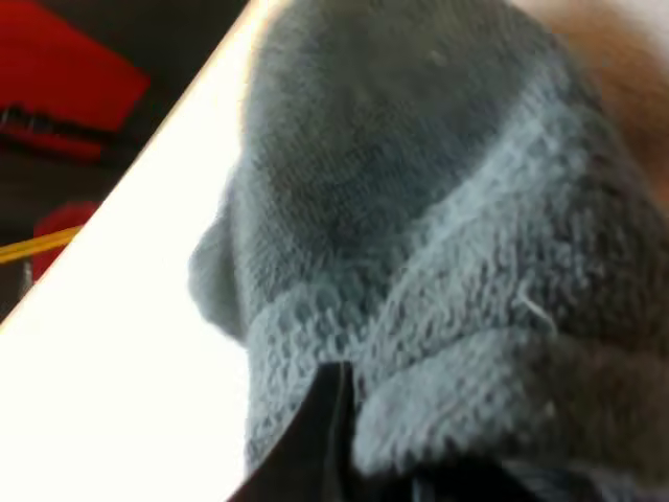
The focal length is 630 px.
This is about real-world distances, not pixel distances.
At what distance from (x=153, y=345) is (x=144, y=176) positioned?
0.307 ft

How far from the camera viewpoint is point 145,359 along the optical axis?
1.134ft

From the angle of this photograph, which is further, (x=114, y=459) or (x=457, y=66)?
(x=114, y=459)

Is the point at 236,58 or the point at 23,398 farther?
the point at 23,398

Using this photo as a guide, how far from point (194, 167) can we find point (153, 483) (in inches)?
6.29

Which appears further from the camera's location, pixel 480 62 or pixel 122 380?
pixel 122 380

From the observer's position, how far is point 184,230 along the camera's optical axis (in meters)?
0.32

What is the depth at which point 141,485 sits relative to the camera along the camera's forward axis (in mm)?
332

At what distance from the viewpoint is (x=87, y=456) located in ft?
1.27

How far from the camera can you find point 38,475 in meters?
0.45

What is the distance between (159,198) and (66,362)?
6.14 inches

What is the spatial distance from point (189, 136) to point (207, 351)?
10.8 centimetres

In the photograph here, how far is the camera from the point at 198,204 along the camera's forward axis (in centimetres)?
31.3

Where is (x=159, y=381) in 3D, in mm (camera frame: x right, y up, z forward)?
(-94, -62, 331)

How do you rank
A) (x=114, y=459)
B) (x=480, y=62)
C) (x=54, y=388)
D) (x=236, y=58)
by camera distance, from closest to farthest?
1. (x=480, y=62)
2. (x=236, y=58)
3. (x=114, y=459)
4. (x=54, y=388)

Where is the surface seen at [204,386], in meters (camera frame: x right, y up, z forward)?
(-0.064, -0.058, 0.297)

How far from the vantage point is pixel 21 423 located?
488 millimetres

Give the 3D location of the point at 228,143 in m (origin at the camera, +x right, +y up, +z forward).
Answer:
(-0.052, 0.054, 0.295)

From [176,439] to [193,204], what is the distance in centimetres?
11.5

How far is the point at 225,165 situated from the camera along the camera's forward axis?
0.973 feet

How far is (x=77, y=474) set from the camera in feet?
1.30

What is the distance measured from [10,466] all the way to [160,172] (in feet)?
0.99

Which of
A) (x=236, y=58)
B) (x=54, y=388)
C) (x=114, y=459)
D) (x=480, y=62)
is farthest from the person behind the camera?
(x=54, y=388)
